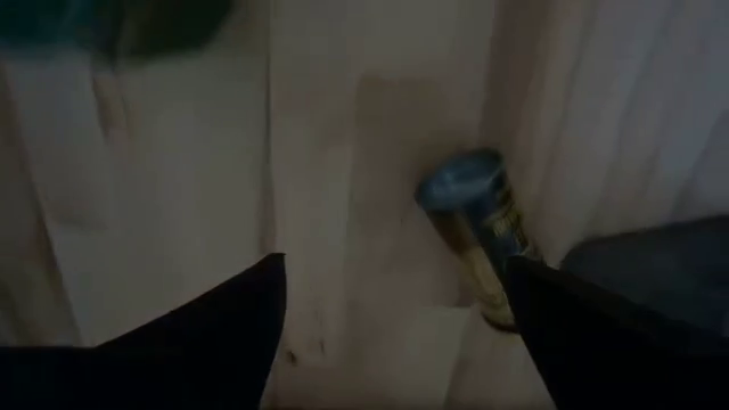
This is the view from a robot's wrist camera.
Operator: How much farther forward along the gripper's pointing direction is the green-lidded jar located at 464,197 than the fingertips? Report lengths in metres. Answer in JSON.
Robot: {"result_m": 0.092}
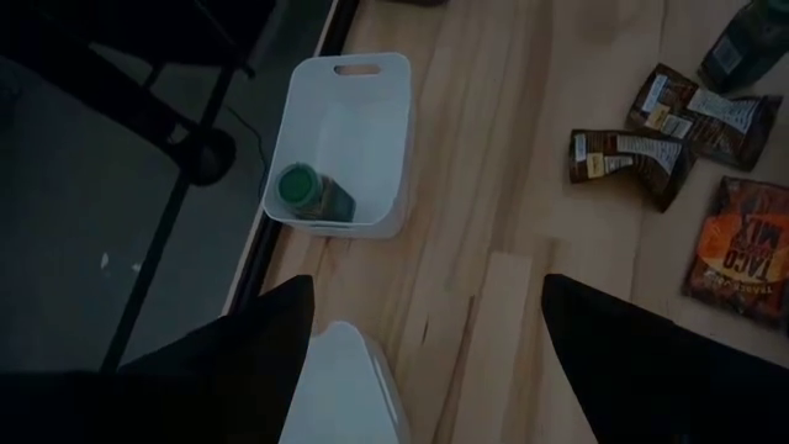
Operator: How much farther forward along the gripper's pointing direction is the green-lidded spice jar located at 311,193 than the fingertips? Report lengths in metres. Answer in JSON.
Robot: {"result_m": 0.256}
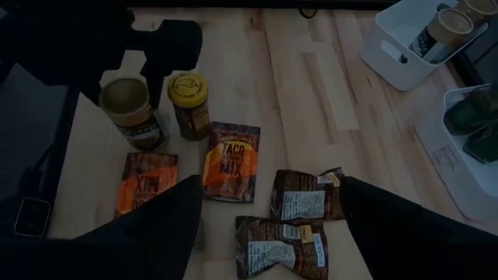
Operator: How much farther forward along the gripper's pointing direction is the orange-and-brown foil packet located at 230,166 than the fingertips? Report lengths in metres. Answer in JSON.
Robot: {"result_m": 0.239}
